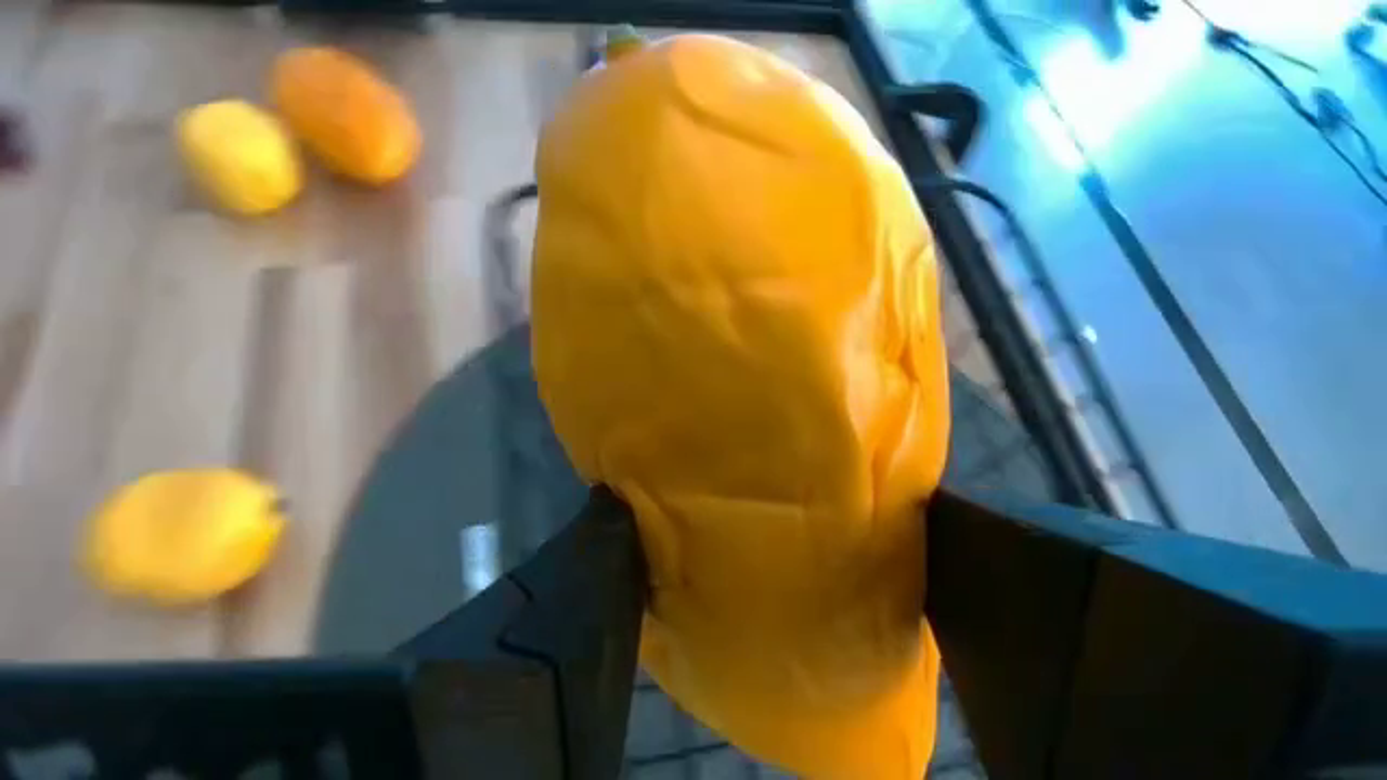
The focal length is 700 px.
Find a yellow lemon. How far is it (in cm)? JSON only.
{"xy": [185, 529], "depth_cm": 25.8}
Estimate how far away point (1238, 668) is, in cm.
4.6
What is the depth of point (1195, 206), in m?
2.245
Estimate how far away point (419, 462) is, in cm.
33.1
